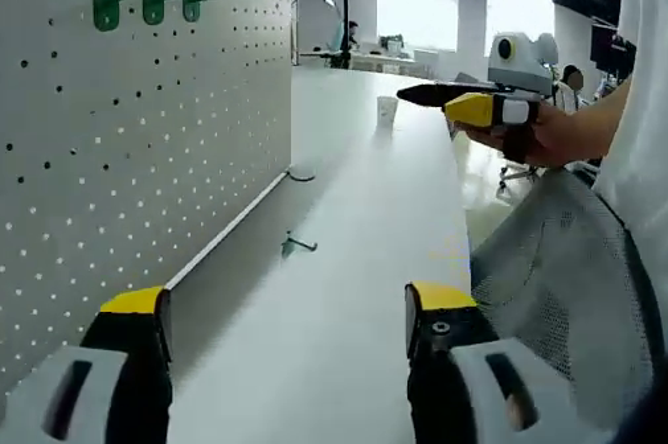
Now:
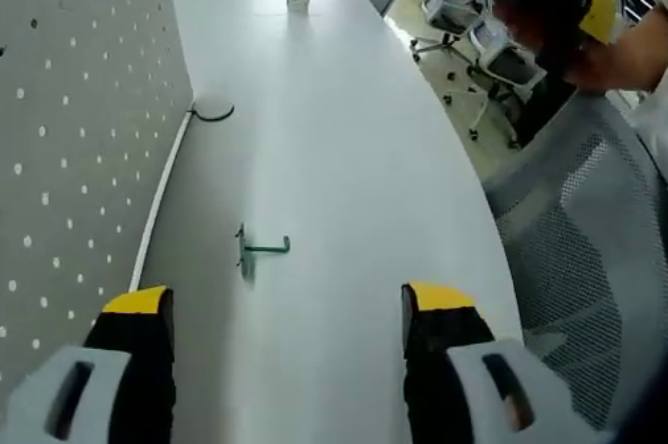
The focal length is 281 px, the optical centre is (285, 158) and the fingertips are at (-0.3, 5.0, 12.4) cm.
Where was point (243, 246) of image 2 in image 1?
[288, 237]
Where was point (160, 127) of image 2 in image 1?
[258, 175]
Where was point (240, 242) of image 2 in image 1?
[288, 236]
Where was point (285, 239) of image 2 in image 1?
[315, 244]
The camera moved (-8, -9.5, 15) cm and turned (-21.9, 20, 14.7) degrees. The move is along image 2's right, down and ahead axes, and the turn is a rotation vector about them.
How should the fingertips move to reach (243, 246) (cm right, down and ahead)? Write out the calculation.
Match in image 1: (288, 237)
Lens distortion: small
Corrected for the turn = (288, 237) rotated by (21.9, -20, -14.7) degrees = (194, 138)
Shift in y = 138 - 246 = -108 px
Pixels from centre = 138 - 158 = -20 px
Depth = (focal length * move down - pixels from centre * move ahead) / shift = (281 * (-9.5) - (-20) * 15) / (-108) = (-2669.5 - (-300)) / (-108) = -2369.5 / (-108) = 21.9 cm
Right of the camera ≈ -3.4 cm
Down from the camera ≈ 7.2 cm
From the fingertips = (right, down, depth) - fingertips = (-3.4, 7.2, 21.9) - (-0.3, 5.0, 12.4) = (-3.1, 2.2, 9.5) cm
Between the fingers? no
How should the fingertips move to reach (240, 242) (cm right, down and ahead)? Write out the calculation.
Match in image 1: (288, 236)
Lens distortion: small
Corrected for the turn = (288, 236) rotated by (21.9, -20, -14.7) degrees = (194, 137)
Shift in y = 137 - 242 = -105 px
Pixels from centre = 137 - 158 = -21 px
Depth = (focal length * move down - pixels from centre * move ahead) / shift = (281 * (-9.5) - (-21) * 15) / (-105) = (-2669.5 - (-315)) / (-105) = -2354.5 / (-105) = 22.4 cm
Right of the camera ≈ -3.8 cm
Down from the camera ≈ 7.0 cm
From the fingertips = (right, down, depth) - fingertips = (-3.8, 7.0, 22.4) - (-0.3, 5.0, 12.4) = (-3.5, 2.0, 10.0) cm
Between the fingers? no
